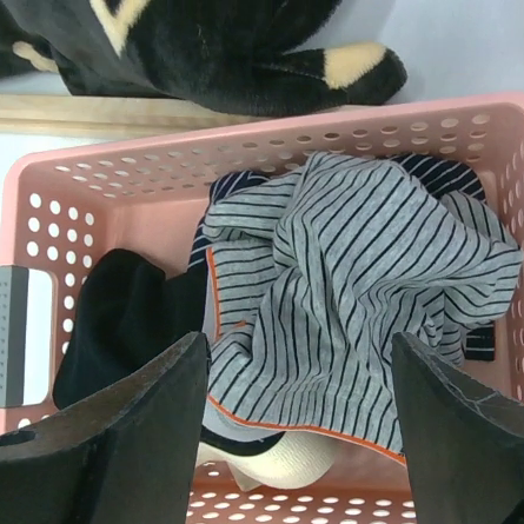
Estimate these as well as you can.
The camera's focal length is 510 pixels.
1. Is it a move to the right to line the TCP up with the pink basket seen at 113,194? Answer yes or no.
no
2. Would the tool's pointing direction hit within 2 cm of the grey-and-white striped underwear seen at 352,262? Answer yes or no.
no
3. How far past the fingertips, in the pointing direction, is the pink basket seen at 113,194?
18.5 cm
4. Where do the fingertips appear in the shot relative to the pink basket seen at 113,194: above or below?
below
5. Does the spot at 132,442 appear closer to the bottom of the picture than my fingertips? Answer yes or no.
yes
